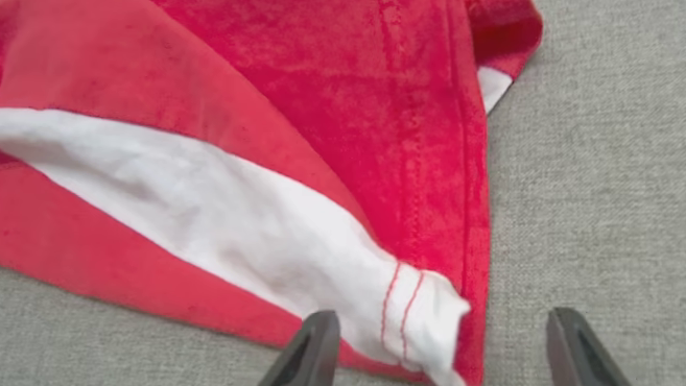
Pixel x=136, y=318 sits 17.5cm from the camera.
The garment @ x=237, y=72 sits 15.9cm from the camera.
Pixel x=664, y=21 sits 16.0cm from the camera.
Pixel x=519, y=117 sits 15.9cm from the camera.
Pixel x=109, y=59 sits 17.4cm from the camera.
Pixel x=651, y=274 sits 11.0cm from the camera.
